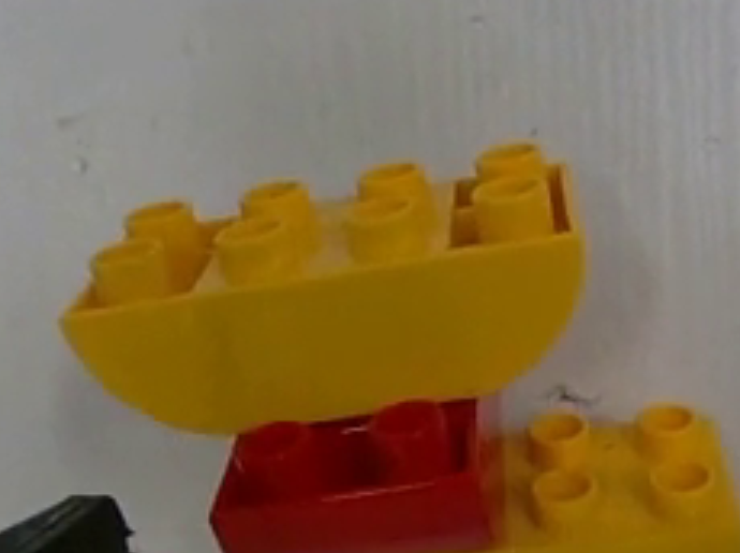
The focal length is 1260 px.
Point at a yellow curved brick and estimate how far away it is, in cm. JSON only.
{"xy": [329, 290], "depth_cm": 14.7}
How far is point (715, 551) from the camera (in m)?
0.165
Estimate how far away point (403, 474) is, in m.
0.147
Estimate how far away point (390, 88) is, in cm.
19.6
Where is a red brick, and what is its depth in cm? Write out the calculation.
Location: (349, 490)
Opposite edges: (212, 510), (489, 470)
Apparent span = √((489 − 212)² + (510 − 470)²) = 280 px
Real span ≈ 3.3 cm
Distance = focal length × real span ÷ apparent span = 1260 × 3.3 ÷ 280 = 14.8 cm
